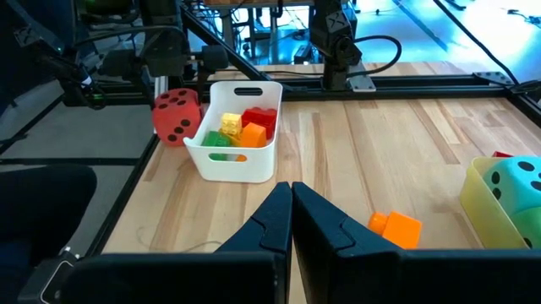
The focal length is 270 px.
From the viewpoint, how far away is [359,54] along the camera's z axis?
1.816 feet

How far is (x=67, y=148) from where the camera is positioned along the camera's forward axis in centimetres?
188.4

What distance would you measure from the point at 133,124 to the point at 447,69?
78.77 inches

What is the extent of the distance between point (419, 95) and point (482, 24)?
142.33 inches

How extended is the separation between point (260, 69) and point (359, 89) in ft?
0.892

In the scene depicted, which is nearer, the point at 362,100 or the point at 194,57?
the point at 194,57

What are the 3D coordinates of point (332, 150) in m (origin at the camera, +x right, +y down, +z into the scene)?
(0.116, 0.001, 0.491)

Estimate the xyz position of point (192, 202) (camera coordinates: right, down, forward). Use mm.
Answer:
(-115, 80, 420)

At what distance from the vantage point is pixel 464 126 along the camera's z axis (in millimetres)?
522

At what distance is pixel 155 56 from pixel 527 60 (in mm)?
3316

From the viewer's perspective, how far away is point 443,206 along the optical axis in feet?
1.282

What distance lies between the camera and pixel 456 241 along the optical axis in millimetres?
351

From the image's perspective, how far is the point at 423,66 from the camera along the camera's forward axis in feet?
2.289

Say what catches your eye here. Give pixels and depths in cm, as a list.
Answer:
- die [176, 114]: 46.6 cm

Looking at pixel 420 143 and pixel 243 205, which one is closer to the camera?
pixel 243 205

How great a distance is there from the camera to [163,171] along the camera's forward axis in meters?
0.472

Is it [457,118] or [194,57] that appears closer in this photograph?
[194,57]

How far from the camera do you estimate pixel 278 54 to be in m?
2.644
